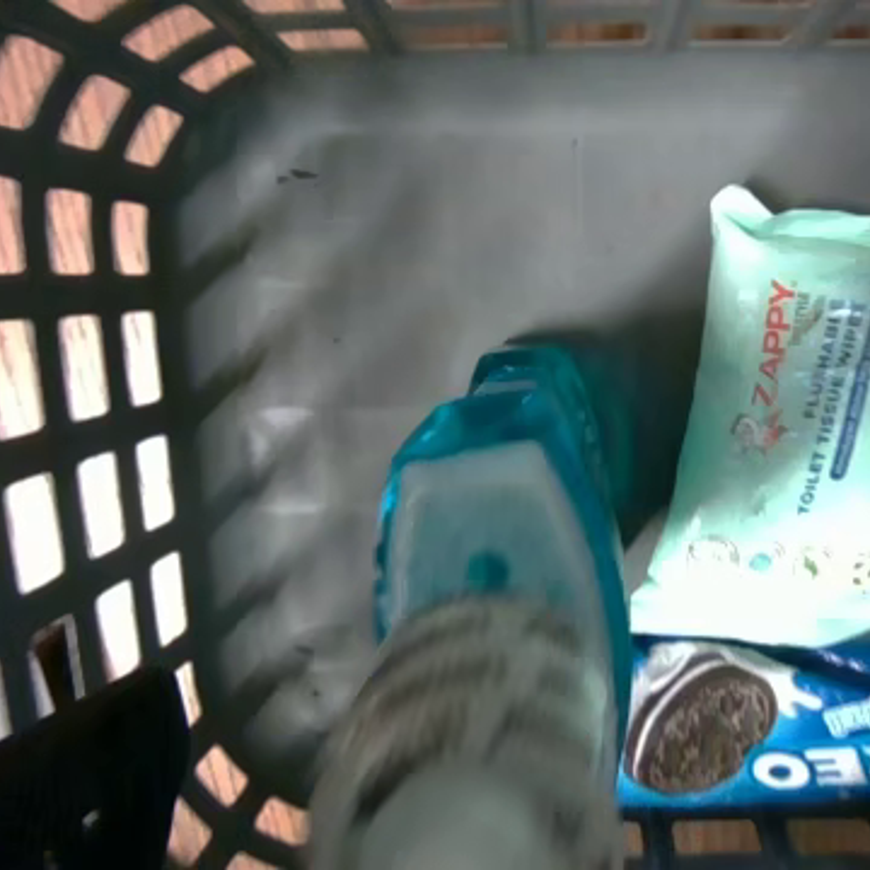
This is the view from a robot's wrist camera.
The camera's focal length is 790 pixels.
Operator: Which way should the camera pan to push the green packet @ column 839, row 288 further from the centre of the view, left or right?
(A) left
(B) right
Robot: (A) left
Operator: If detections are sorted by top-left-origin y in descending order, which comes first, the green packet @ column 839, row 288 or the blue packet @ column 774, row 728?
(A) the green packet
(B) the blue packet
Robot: (B) the blue packet
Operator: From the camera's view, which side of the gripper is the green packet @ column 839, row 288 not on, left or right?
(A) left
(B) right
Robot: (A) left
